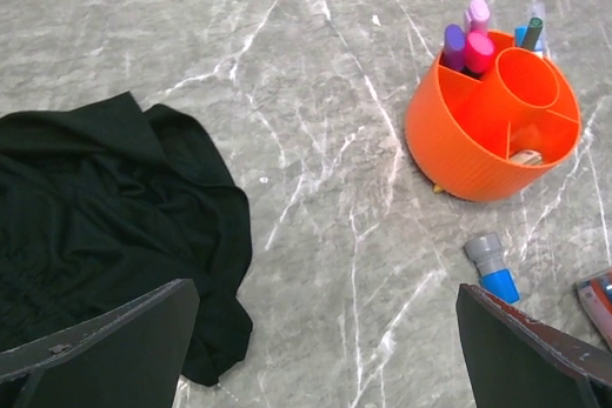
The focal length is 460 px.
Moving the black cloth near (105, 200) which way, left or right, would make it less off-centre in the picture?
=> right
Suppose a robot must pull the black cloth near (105, 200), not push it, so it ends up further off-centre in the image. Which side of the black cloth near (105, 200) should the gripper hold, left or right?
=> left
